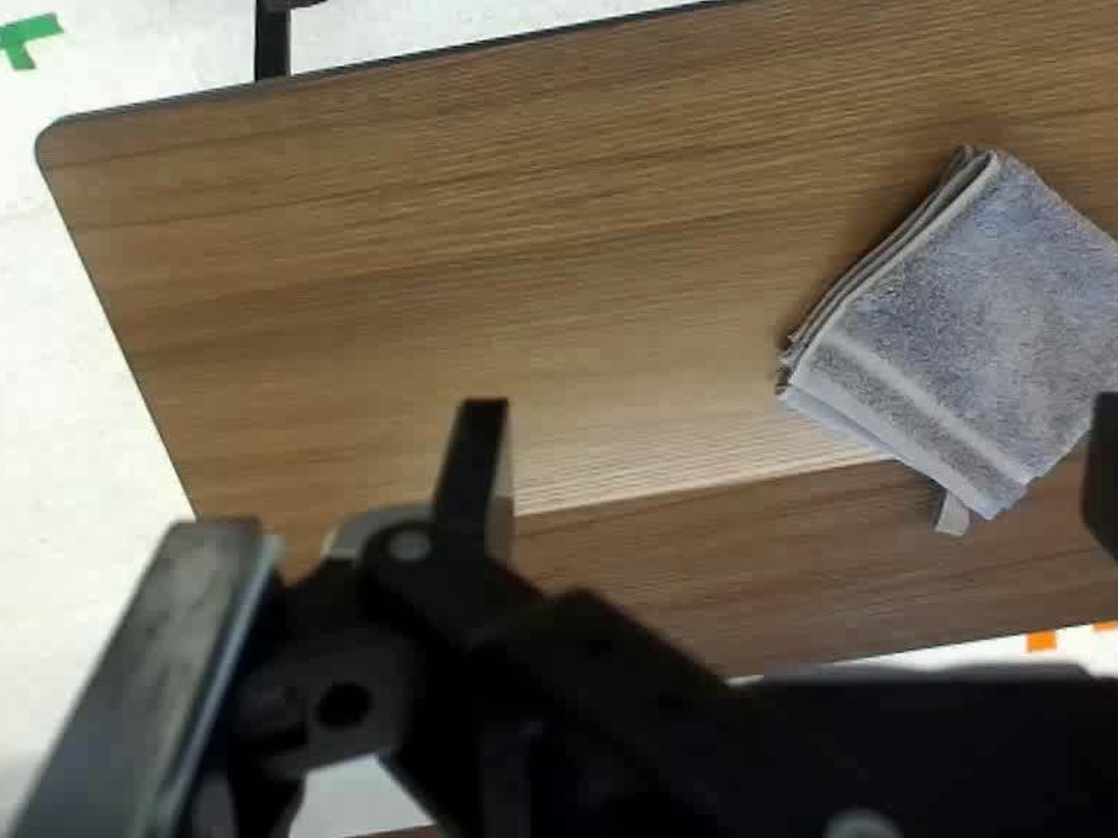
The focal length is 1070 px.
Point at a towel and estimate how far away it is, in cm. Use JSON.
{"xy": [996, 318], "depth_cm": 59.7}
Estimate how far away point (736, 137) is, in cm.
55.5
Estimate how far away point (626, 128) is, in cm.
54.9
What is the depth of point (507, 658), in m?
0.089
